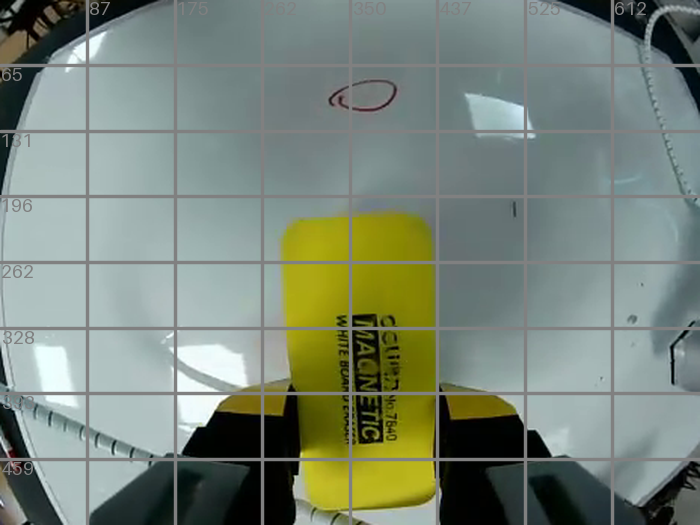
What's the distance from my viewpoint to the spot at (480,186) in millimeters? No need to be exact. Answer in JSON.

{"estimate_mm": 179}

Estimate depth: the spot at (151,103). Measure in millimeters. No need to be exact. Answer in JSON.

{"estimate_mm": 178}

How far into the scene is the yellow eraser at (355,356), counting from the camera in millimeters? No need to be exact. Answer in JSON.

{"estimate_mm": 91}

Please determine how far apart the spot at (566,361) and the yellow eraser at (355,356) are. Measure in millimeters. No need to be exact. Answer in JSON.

{"estimate_mm": 170}

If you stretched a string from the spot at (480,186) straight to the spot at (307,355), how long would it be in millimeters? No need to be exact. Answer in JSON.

{"estimate_mm": 147}

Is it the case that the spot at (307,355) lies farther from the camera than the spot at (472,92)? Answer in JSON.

{"estimate": false}

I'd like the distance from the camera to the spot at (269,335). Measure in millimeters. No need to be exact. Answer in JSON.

{"estimate_mm": 168}

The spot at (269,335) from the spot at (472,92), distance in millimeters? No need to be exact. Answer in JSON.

{"estimate_mm": 203}

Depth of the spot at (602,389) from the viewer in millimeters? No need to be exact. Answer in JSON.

{"estimate_mm": 171}

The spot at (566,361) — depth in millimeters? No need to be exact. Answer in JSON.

{"estimate_mm": 172}

